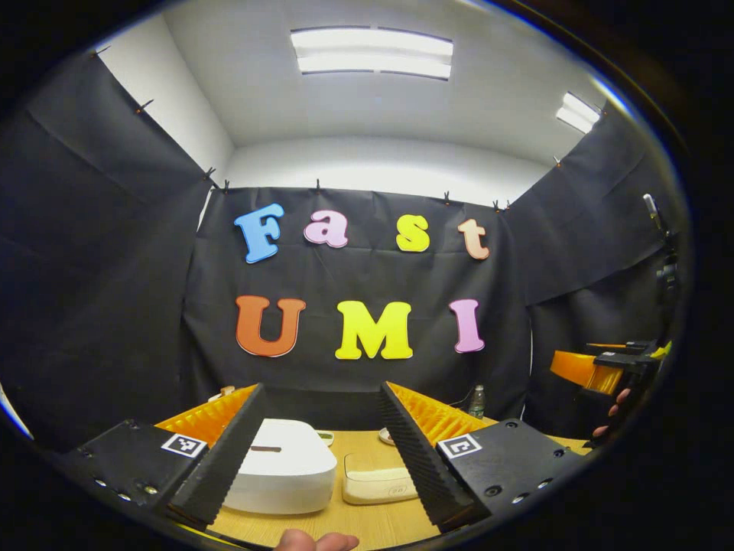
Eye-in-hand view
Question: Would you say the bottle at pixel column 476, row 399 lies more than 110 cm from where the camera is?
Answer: No

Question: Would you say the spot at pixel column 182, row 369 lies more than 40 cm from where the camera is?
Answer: Yes

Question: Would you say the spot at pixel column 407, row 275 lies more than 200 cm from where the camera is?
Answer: No

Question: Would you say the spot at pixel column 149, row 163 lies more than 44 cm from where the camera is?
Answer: Yes

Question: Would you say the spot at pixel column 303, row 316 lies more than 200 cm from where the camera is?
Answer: No

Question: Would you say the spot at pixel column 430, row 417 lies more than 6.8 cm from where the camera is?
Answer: Yes

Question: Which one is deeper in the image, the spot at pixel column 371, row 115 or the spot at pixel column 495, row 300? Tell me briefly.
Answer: The spot at pixel column 371, row 115 is more distant.

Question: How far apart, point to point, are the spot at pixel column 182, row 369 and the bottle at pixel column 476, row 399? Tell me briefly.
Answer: Approximately 115.1 cm.

